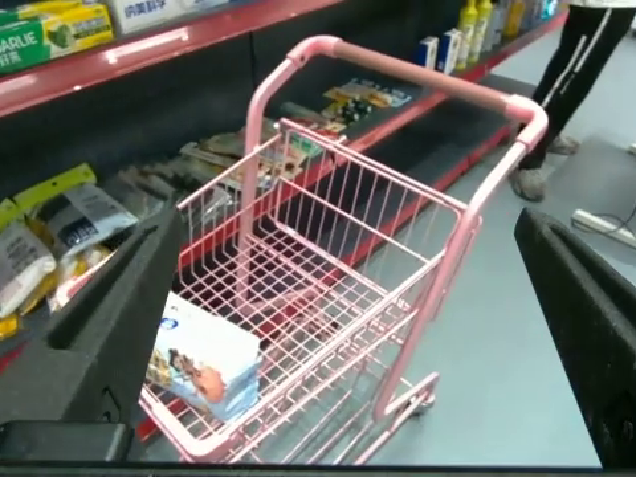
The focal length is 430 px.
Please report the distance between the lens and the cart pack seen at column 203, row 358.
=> The distance between the camera and the cart pack seen at column 203, row 358 comes out to 51 centimetres.
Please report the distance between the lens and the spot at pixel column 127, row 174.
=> The distance between the camera and the spot at pixel column 127, row 174 comes out to 101 centimetres.
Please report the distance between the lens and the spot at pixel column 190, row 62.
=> The distance between the camera and the spot at pixel column 190, row 62 comes out to 104 centimetres.
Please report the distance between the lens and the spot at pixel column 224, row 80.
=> The distance between the camera and the spot at pixel column 224, row 80 comes out to 113 centimetres.
